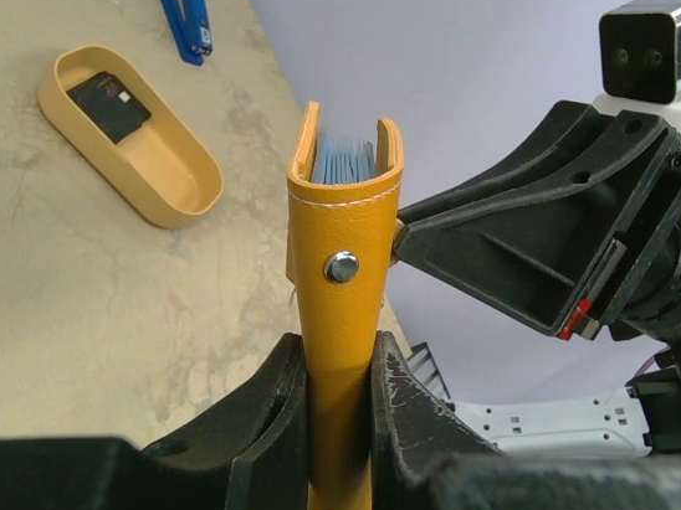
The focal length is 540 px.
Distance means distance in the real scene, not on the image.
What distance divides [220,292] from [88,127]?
20.6 centimetres

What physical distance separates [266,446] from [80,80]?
1.831ft

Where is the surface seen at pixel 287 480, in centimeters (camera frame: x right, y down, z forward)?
(-0.9, 3.8, 9.0)

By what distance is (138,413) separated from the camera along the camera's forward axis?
1.507 feet

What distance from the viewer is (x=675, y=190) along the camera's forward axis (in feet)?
0.692

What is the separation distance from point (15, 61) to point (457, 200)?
474 millimetres

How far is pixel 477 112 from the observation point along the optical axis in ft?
2.504

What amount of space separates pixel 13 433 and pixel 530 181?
0.382 m

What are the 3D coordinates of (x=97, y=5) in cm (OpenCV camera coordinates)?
(-27.1, -28.0, 61.0)

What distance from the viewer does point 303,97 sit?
88.6 centimetres

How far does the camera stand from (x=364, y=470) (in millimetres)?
130

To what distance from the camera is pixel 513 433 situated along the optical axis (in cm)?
51.2

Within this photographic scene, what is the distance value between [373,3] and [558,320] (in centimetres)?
72.0

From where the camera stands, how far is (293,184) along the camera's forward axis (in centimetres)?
9.8

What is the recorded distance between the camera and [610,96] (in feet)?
0.862

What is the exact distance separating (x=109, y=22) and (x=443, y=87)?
0.444 meters

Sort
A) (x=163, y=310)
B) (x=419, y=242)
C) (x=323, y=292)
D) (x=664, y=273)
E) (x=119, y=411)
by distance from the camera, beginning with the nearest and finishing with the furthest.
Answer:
(x=323, y=292), (x=419, y=242), (x=664, y=273), (x=119, y=411), (x=163, y=310)

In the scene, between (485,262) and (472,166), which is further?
(472,166)

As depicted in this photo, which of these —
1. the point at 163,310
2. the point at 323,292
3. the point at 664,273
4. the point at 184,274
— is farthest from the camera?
the point at 184,274

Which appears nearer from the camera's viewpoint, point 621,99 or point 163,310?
point 621,99

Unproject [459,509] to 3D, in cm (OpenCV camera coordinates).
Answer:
(0.8, 1.7, 3.5)

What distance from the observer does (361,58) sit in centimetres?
83.1

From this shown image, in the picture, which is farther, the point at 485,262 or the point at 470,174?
the point at 470,174
